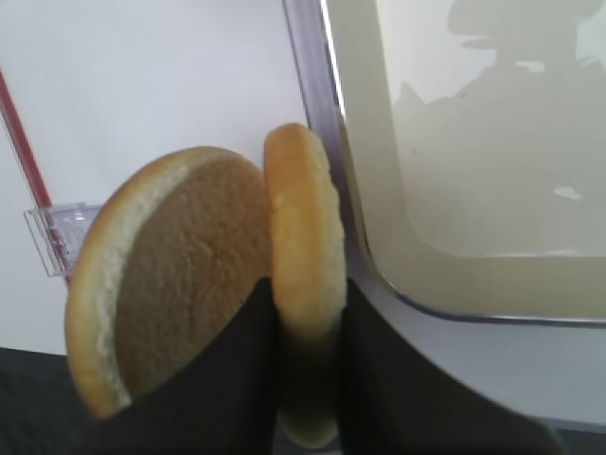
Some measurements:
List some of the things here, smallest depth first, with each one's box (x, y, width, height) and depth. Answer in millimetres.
1. beige plastic tray: [329, 0, 277, 320], 151 mm
2. clear plastic clip: [24, 203, 77, 74], 253 mm

